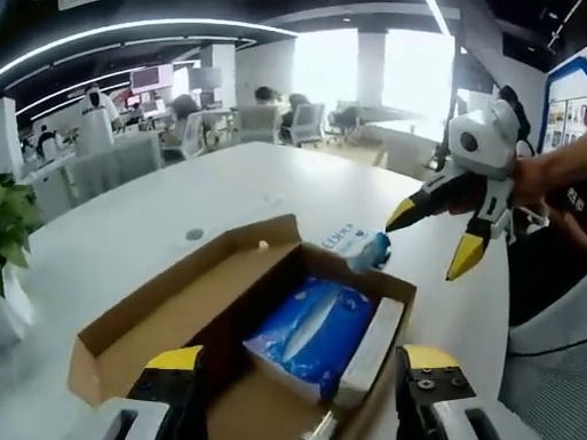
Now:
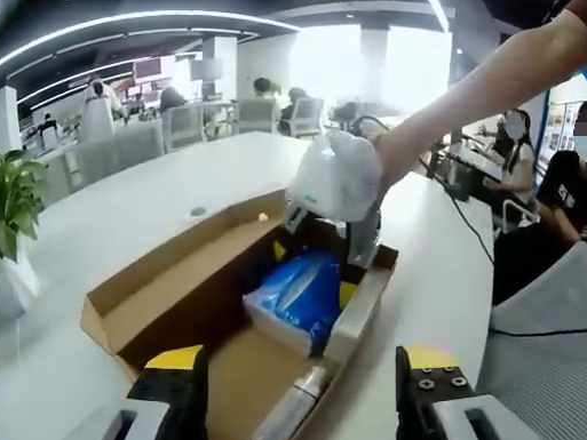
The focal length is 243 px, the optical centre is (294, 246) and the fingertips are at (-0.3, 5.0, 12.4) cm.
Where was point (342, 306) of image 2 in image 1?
[354, 349]
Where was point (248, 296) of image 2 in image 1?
[249, 342]
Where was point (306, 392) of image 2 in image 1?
out of view
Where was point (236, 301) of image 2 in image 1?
[236, 347]
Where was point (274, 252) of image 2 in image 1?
[277, 289]
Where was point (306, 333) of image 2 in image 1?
[314, 385]
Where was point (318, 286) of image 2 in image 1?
[328, 330]
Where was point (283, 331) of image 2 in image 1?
[289, 380]
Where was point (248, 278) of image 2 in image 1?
[249, 321]
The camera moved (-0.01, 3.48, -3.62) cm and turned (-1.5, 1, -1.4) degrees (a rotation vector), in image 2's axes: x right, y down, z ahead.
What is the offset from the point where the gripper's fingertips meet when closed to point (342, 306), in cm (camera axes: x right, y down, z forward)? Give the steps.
In image 1: (354, 349)
Lens distortion: too large to triangulate
Depth ~ 27.7 cm
Right of the camera ~ 5.7 cm
Down from the camera ~ 7.2 cm
From the fingertips = (right, down, depth) - fingertips = (5.7, 7.2, 27.7) - (-0.3, 5.0, 12.4) = (6.0, 2.2, 15.3) cm
Would closing now pinch that exact spot? no
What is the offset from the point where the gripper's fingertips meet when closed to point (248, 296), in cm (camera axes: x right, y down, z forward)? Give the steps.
In image 1: (249, 342)
Lens distortion: too large to triangulate
Depth ~ 26.9 cm
Right of the camera ~ -5.2 cm
Down from the camera ~ 5.7 cm
From the fingertips = (right, down, depth) - fingertips = (-5.2, 5.7, 26.9) - (-0.3, 5.0, 12.4) = (-4.9, 0.7, 14.5) cm
Would closing now pinch that exact spot? no
